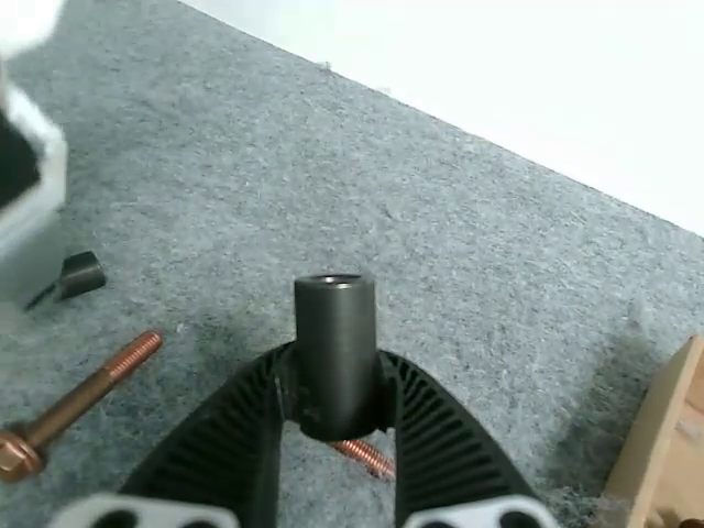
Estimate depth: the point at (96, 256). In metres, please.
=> Approximately 0.227 m.
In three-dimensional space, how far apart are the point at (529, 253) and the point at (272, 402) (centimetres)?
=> Approximately 26.3 cm.
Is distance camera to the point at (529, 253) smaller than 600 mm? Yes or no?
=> Yes.
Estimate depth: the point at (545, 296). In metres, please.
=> Approximately 0.303 m.
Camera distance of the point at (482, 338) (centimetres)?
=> Approximately 26.6 cm.
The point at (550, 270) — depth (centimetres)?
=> Approximately 32.3 cm.
